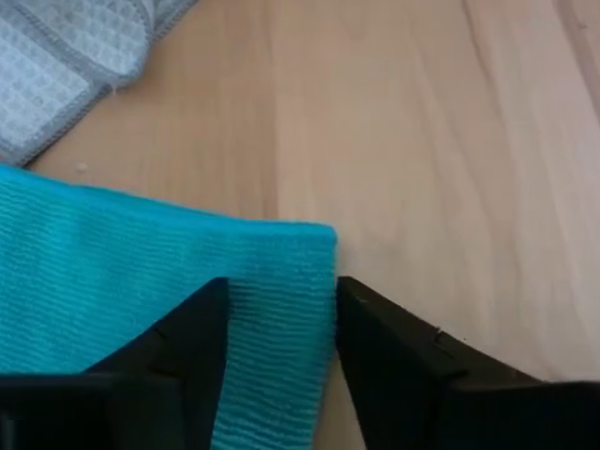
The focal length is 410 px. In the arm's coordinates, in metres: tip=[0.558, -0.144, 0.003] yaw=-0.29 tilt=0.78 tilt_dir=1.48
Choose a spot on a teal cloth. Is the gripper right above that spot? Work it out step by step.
Teal cloth: pixel (20, 269)
Going straight down, the gripper lands at: (284, 299)
Error right in the image: about -0.081 m
Error up in the image: about 0.012 m
Image right, in the arm's axes = (cos(yaw), sin(yaw)) = (cos(-0.29), sin(-0.29)) = (0.958, -0.286)
Image up, in the arm's axes = (-sin(yaw), cos(yaw)) = (0.286, 0.958)
Move = error right * image right + error up * image up = -0.081 * (0.958, -0.286) + 0.012 * (0.286, 0.958) = (-0.074, 0.035) m
Target = tip + move = (0.558, -0.144) + (-0.074, 0.035) = (0.484, -0.109) m
Distance to move = sqrt((-0.074)^2 + 0.035^2) = 0.082 m
Lined up (within 0.02 m)? 0.082 >= 0.02, so no
